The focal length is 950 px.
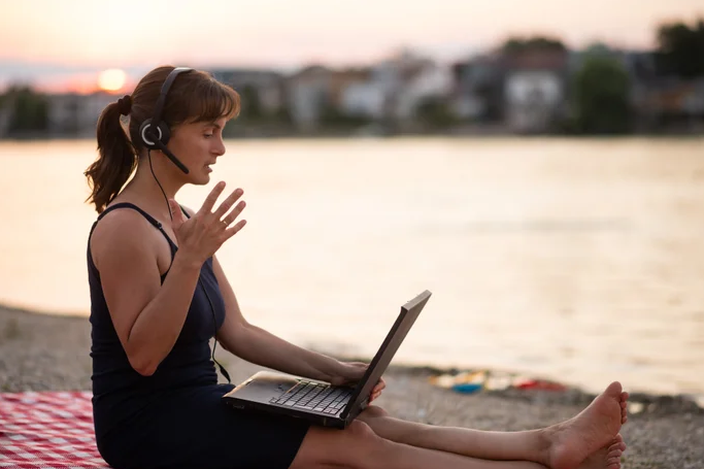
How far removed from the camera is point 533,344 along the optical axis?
373 inches

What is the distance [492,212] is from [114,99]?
83.8 ft

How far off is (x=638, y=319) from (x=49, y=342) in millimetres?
6539

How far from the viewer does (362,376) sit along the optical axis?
3.27 m

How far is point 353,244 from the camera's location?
67.7 ft

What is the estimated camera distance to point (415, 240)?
70.2 feet

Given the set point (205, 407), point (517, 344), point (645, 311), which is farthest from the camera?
point (645, 311)

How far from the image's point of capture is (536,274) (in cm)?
1540

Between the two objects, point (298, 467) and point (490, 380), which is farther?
point (490, 380)

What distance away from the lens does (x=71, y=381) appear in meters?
6.13

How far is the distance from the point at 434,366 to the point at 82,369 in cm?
281

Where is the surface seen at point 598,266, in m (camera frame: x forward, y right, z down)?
(16.16, 4.18, 0.54)

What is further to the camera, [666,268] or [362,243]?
[362,243]

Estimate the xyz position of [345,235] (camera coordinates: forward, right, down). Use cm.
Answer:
(2258, -15, 2)

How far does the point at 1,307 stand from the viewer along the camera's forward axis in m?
10.8

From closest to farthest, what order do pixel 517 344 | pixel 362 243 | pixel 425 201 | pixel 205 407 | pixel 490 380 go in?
1. pixel 205 407
2. pixel 490 380
3. pixel 517 344
4. pixel 362 243
5. pixel 425 201

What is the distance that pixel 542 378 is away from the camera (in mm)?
7585

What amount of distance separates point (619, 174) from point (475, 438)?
41.2 metres

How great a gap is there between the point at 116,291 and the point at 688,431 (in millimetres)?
3874

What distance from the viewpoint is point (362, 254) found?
18.7 metres

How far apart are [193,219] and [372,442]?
0.96 metres

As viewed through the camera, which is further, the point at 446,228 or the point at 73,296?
the point at 446,228

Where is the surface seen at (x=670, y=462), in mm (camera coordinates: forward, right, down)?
(4683, 1567, 1121)
